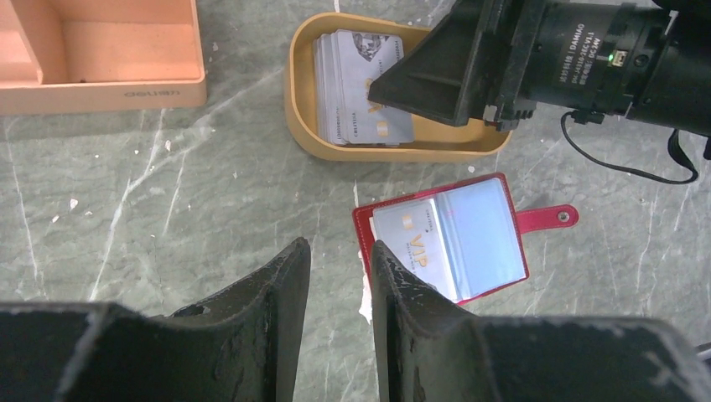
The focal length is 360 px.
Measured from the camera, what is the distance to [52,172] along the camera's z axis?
0.23 m

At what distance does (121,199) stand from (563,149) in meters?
0.41

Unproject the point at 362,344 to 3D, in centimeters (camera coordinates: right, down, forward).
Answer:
(0.6, 11.1, 28.4)

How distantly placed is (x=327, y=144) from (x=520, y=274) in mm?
219

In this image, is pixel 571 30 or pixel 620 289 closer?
pixel 571 30

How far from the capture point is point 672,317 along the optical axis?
0.41 m

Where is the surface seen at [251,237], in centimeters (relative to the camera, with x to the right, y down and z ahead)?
(-7.5, 2.5, 26.3)

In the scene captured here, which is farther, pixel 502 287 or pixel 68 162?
pixel 502 287

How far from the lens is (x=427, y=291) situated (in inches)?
3.63

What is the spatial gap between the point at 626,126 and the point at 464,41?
1.080ft

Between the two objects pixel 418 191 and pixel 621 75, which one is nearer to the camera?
pixel 621 75

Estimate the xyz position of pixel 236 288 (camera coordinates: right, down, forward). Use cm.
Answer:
(-3.0, 2.2, 9.3)

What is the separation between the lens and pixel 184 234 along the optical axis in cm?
24.8

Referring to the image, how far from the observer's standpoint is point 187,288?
0.805 feet

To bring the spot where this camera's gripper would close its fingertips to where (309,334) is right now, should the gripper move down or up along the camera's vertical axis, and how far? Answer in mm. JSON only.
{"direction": "down", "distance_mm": 81}

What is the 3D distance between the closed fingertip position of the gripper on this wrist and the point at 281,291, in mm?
59

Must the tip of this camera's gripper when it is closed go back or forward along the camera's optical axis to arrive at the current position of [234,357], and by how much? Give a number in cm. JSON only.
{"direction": "back", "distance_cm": 9.2}

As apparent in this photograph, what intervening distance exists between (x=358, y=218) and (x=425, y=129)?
0.330 feet

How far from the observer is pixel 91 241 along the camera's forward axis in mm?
229

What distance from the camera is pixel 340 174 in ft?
0.96

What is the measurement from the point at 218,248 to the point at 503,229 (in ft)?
0.80

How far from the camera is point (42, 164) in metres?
0.22

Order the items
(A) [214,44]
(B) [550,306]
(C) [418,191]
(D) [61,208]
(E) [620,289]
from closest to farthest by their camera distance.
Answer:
(D) [61,208] → (A) [214,44] → (C) [418,191] → (B) [550,306] → (E) [620,289]

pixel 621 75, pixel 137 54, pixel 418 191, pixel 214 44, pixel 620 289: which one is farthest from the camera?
pixel 620 289

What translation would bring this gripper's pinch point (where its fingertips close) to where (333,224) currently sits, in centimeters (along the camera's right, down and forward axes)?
(-1.1, 0.0, 13.6)

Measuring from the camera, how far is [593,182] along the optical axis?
39.3cm

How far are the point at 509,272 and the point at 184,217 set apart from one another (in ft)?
0.90
